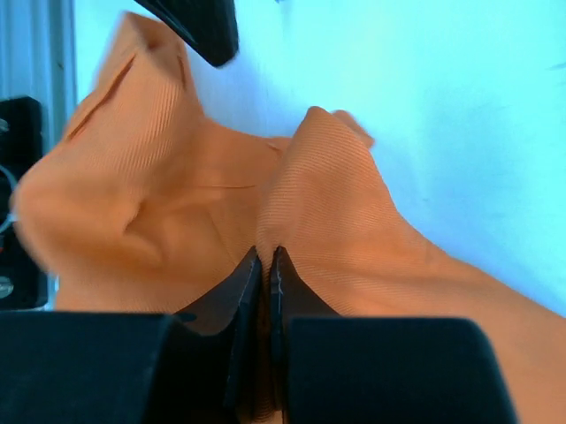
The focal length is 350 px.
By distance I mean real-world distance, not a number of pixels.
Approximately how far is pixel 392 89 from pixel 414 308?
7.12 inches

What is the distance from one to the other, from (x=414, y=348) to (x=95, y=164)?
0.168 metres

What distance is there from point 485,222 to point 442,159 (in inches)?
2.34

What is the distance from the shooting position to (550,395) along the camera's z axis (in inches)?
9.08

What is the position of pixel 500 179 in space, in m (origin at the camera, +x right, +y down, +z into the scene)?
(0.171, -0.030, 0.270)

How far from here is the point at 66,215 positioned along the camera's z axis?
16.6 centimetres

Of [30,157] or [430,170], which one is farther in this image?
[30,157]

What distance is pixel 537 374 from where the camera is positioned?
232 mm

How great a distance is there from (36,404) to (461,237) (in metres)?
0.289

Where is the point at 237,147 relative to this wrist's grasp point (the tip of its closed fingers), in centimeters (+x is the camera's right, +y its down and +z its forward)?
(-2.6, -6.6, 9.4)

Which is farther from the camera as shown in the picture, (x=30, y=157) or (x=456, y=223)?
(x=30, y=157)

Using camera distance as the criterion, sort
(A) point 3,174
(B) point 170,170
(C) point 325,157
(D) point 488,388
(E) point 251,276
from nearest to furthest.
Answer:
(D) point 488,388, (E) point 251,276, (C) point 325,157, (B) point 170,170, (A) point 3,174

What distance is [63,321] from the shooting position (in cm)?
3.3

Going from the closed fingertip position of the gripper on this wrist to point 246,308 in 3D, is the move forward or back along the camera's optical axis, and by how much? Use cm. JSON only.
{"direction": "back", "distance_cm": 6.6}

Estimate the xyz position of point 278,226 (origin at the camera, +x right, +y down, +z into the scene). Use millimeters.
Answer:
(-2, 4, 151)

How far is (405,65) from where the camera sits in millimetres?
292

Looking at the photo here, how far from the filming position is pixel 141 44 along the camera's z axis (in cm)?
16.6

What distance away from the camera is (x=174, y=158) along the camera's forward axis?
191mm

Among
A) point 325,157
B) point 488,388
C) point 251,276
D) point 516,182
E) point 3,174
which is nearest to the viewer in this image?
point 488,388

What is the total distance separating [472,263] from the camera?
266 mm

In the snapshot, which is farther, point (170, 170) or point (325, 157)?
point (170, 170)

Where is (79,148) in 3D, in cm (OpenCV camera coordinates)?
(-9.7, -3.3, 16.3)

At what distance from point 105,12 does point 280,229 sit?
34.0 cm

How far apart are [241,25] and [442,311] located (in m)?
0.296

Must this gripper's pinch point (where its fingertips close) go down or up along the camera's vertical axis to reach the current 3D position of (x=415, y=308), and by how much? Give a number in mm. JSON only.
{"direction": "down", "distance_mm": 42}

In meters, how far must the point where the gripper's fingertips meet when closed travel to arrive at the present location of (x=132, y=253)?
0.082

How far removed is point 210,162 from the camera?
23.3 cm
